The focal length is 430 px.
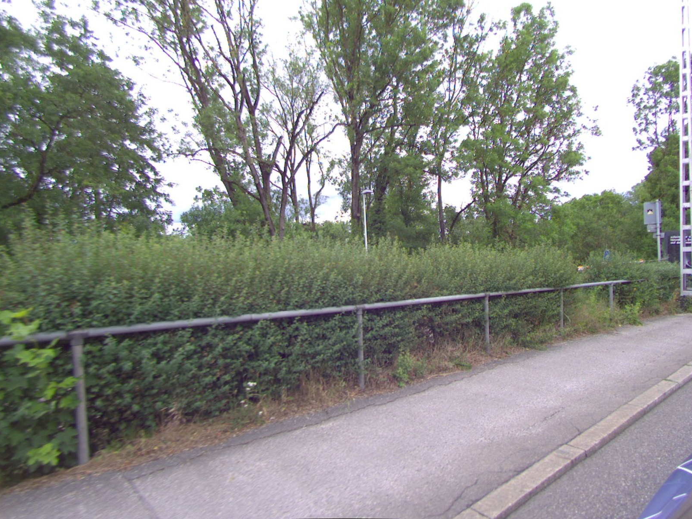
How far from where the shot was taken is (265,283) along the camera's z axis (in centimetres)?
424

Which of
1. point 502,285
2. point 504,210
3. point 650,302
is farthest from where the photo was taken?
point 504,210

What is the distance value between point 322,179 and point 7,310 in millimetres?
34035

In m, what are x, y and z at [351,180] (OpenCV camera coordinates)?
(0.38, -4.74, 26.71)

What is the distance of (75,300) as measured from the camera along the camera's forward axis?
3039 mm

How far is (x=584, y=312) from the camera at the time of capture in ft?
28.3

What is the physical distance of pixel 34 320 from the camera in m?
2.78

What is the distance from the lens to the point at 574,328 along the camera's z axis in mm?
8256

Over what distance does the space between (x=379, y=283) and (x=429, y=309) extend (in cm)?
108

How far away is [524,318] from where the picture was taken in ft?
23.1

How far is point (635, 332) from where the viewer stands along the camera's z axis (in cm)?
826

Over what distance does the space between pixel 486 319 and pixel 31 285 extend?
541 centimetres

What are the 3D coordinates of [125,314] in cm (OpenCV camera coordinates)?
(-162, 39, 315)

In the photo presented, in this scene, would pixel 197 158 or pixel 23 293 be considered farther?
pixel 197 158

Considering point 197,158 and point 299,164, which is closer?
point 197,158

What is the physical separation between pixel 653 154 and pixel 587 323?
24.2 m

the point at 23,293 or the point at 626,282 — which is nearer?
the point at 23,293

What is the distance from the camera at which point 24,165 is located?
16933 millimetres

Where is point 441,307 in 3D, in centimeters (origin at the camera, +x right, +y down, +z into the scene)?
(126, 61, 566)

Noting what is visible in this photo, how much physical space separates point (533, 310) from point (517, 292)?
0.56 metres

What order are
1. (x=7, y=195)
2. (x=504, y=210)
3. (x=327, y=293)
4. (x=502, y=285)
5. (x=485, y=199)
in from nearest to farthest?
(x=327, y=293) < (x=502, y=285) < (x=7, y=195) < (x=504, y=210) < (x=485, y=199)

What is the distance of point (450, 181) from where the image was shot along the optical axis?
22.5m

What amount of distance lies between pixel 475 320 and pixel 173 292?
4.51 m
